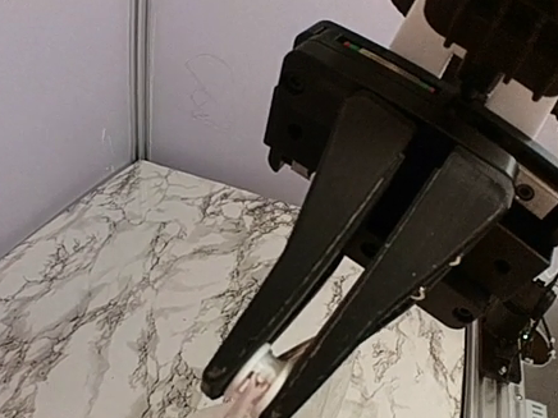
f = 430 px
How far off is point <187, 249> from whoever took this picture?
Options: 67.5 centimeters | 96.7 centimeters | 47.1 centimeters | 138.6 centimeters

67.5 centimeters

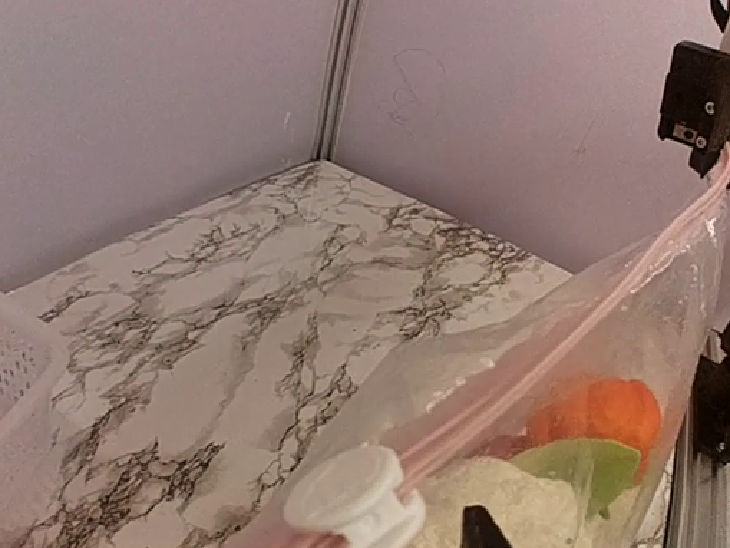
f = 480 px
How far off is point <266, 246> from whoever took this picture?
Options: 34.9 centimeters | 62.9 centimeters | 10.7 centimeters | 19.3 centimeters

62.9 centimeters

